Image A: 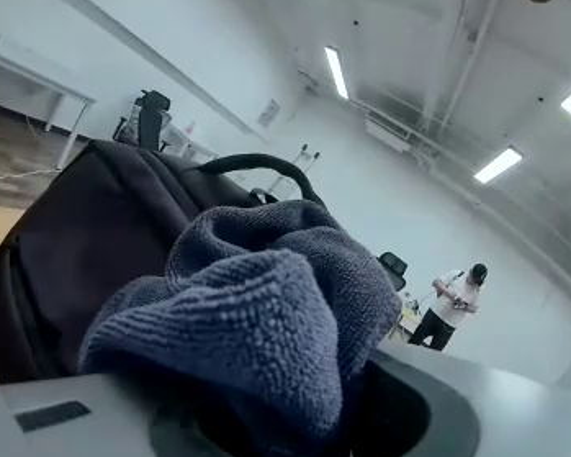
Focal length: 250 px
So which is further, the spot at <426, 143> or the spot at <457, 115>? The spot at <426, 143> lies farther out.
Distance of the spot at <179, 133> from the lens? 11.2ft, roughly.
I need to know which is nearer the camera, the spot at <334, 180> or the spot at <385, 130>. Going with the spot at <385, 130>.
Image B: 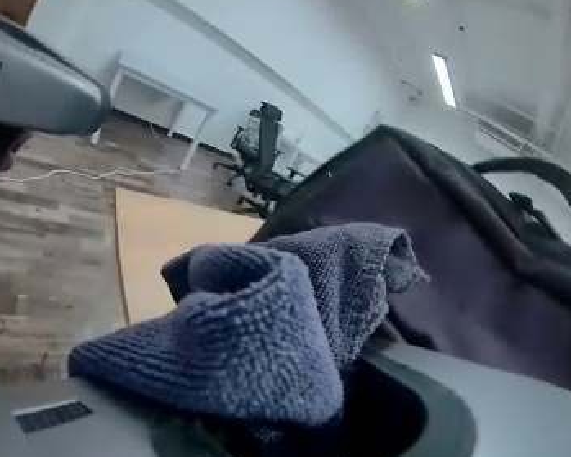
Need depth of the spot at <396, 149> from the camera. Approximately 0.5ft.
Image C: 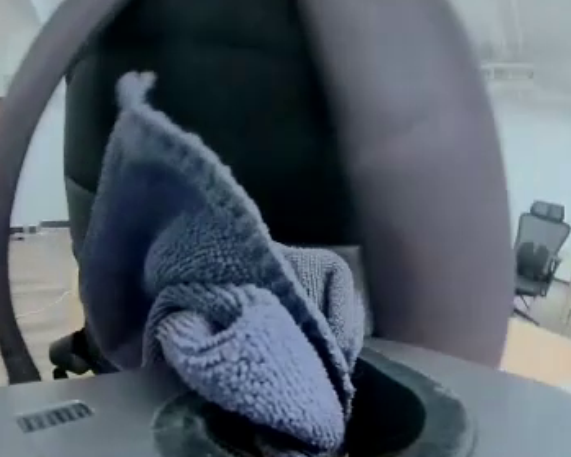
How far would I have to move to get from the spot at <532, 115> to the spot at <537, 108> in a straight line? It comes to 0.5ft.
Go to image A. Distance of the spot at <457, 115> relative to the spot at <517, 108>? Just about 3.6ft.
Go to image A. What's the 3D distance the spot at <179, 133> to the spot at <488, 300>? Close to 19.1ft.
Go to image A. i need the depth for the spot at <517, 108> That's 6.9ft.
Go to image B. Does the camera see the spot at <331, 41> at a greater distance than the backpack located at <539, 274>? Yes.
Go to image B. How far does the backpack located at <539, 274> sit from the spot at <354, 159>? 0.5ft or so.
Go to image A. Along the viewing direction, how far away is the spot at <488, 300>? I'd estimate 11.4ft.
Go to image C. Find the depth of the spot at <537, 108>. It's about 8.0ft away.
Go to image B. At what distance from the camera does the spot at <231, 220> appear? Depth: 2.4ft.
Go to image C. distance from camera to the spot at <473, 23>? Approximately 7.1ft.
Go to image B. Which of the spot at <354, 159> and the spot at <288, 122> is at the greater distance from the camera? The spot at <288, 122> is farther.
